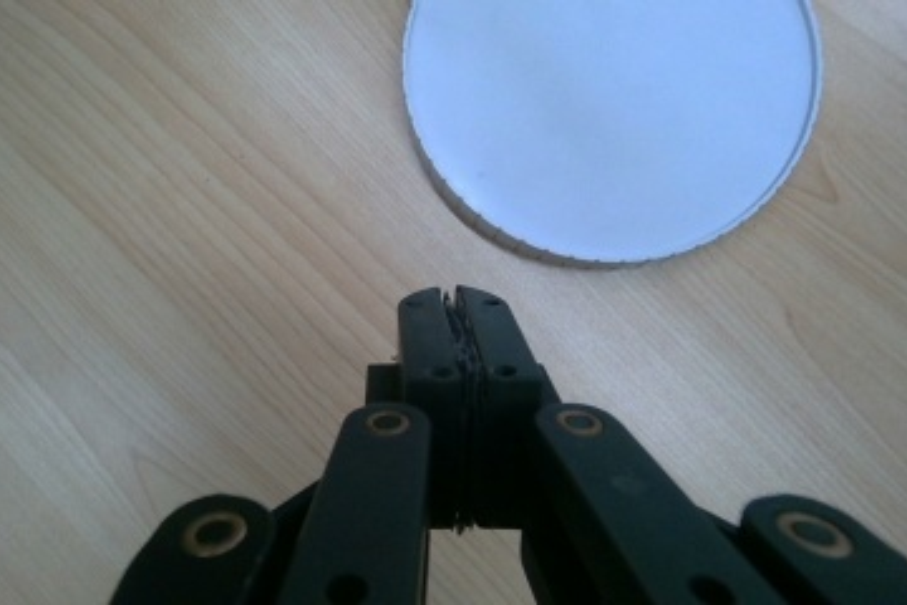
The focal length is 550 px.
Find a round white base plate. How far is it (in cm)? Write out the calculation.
Position in the image: (610, 119)
Edges: (414, 133), (810, 133)
Span in the image = 810 - 414 = 396 px
Physical span: about 15.8 cm
Depth = focal length * physical span / span in the image = 550 * 15.8 / 396 = 21.9 cm
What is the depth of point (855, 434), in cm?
21.8
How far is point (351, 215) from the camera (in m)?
0.24
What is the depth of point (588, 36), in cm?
22.7
